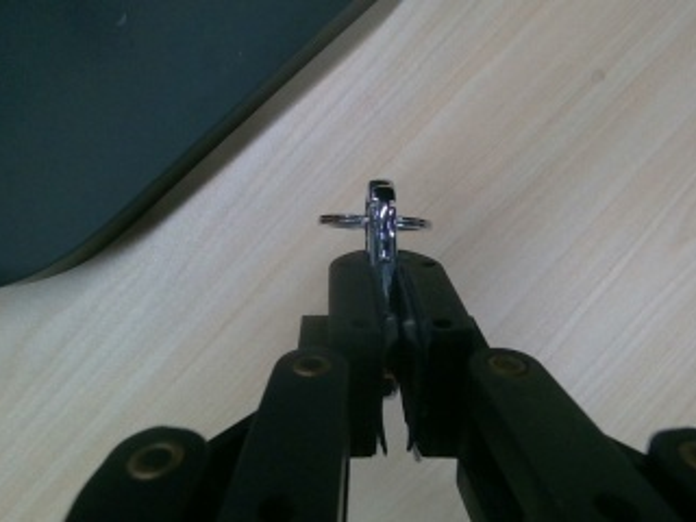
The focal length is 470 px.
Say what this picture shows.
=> It shows a black gripper pinching a small shiny metal item over a light wood-grain surface, with a dark object in one corner.
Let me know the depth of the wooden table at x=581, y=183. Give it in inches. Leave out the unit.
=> 8
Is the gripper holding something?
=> Yes, it has a shiny metal object between its jaws.
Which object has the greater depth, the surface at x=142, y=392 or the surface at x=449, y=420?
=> surface at x=142, y=392
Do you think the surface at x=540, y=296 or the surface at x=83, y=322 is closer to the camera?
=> surface at x=83, y=322
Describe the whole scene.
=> A black two-fingered gripper reaches in from the bottom of the view and holds a shiny silver metal piece with a ring through it. Below it is a pale surface with wood grain. A dark, flat object with a rounded corner fills the upper left.
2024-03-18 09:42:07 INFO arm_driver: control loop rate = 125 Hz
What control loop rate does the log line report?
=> The log line reports a control loop rate of 125 Hz.
